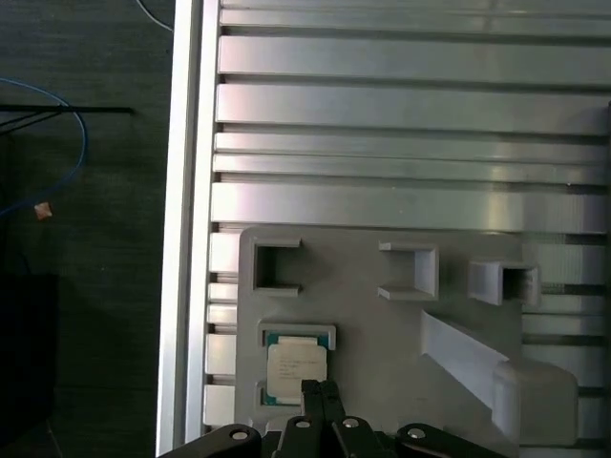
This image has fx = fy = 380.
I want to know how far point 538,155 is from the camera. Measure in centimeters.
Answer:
29.6
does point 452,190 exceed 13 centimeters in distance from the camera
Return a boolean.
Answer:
True
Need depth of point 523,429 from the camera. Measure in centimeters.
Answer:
14.7
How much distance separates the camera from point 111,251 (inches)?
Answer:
45.5
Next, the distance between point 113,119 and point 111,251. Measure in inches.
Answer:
16.2
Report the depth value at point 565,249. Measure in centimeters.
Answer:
29.4
